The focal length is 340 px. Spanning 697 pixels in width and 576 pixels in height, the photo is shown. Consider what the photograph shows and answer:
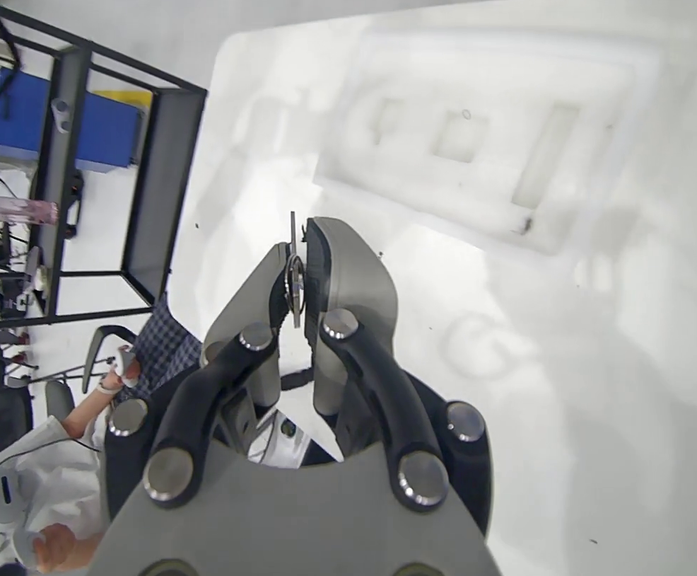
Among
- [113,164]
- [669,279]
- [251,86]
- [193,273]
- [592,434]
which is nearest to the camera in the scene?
[669,279]

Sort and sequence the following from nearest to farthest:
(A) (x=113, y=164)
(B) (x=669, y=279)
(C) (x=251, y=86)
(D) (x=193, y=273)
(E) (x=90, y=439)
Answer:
(B) (x=669, y=279)
(C) (x=251, y=86)
(D) (x=193, y=273)
(E) (x=90, y=439)
(A) (x=113, y=164)

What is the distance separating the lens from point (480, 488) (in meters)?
0.069

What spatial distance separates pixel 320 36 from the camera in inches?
17.60

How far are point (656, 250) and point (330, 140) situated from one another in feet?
1.221

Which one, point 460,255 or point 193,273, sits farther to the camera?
point 193,273

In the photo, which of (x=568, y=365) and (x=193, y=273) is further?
(x=193, y=273)

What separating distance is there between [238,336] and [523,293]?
0.346 meters

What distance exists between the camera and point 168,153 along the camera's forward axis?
105.0cm

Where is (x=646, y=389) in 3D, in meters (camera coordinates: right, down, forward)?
(0.262, 0.090, 0.317)

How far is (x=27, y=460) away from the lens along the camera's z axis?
2.494 ft

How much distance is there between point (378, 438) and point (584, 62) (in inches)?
14.97

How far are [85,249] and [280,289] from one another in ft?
10.028

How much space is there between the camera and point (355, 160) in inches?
16.78

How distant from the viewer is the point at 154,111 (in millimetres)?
1098

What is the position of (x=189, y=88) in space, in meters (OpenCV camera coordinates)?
(-0.477, -0.594, 0.887)

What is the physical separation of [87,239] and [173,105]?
1975 mm

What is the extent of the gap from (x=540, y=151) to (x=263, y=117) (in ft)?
1.379

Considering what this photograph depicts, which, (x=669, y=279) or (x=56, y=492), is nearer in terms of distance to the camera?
(x=669, y=279)

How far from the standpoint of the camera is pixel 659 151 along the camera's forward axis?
28.6 centimetres

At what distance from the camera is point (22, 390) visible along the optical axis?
80.36 inches

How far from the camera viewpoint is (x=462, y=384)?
1.327 ft

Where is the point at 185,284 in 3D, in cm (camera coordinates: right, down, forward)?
(-35.2, -0.6, 69.3)
